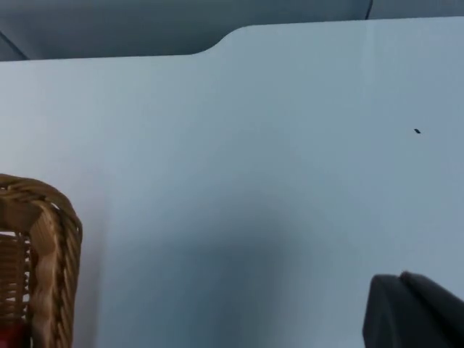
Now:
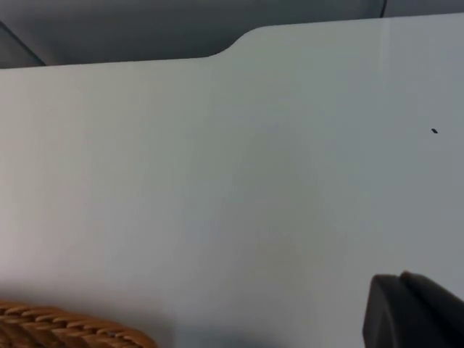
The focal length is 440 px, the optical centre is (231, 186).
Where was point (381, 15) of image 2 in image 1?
[367, 16]
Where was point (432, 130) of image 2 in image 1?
[415, 130]
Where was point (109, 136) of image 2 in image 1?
[94, 131]
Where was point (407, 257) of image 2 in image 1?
[389, 255]
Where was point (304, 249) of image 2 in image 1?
[288, 246]
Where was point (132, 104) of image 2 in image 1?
[117, 100]
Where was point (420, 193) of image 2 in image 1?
[403, 192]
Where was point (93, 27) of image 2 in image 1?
[78, 21]
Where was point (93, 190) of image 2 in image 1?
[76, 185]
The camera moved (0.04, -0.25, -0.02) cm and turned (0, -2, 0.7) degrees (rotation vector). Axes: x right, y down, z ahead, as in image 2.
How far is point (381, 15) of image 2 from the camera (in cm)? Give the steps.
Match in image 1: (367, 16)
Lens distortion: small
Without the rotation = (367, 16) rotated by (0, 2, -0.7) degrees = (382, 12)
Shift in y = 12 − 15 = -3 px, too small to triangulate
Estimated depth ≈ 44.5 cm
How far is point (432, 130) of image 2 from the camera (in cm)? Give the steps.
Match in image 1: (415, 130)
Lens distortion: small
Without the rotation = (415, 130) rotated by (0, 2, -0.7) degrees = (433, 127)
Shift in y = 127 − 130 = -3 px, too small to triangulate
Estimated depth ≈ 39.1 cm
